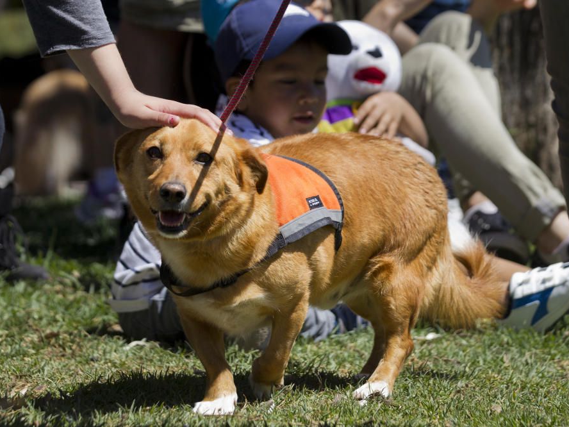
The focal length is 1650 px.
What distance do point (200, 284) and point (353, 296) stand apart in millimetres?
1212

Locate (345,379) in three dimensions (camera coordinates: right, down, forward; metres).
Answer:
(0.22, 0.58, 5.78)

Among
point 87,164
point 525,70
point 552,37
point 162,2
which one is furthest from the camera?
point 87,164

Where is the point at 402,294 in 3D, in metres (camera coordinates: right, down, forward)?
(0.40, 0.28, 5.61)

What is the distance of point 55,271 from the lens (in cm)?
890

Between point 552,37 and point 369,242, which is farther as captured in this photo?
point 369,242

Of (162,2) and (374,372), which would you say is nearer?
(374,372)

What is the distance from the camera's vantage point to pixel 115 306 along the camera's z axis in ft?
22.0

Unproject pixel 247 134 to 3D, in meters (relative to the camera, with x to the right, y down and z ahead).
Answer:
(-0.16, -0.33, 6.99)

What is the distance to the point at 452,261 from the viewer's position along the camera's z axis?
629 cm

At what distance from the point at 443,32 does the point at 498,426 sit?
220 inches

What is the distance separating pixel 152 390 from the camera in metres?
5.38

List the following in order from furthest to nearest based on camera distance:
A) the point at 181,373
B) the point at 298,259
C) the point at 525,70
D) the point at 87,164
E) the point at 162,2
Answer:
the point at 87,164 → the point at 525,70 → the point at 162,2 → the point at 181,373 → the point at 298,259

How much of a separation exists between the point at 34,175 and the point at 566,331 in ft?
32.9

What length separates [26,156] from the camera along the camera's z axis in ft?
54.4

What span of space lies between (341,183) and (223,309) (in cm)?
78

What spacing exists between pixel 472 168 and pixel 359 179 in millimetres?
3391

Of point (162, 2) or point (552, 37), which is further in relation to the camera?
point (162, 2)

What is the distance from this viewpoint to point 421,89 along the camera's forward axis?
9.26m

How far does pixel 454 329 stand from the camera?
7.12 m

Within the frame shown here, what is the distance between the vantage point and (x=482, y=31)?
401 inches

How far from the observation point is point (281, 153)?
5.63 meters

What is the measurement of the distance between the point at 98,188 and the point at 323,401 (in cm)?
922
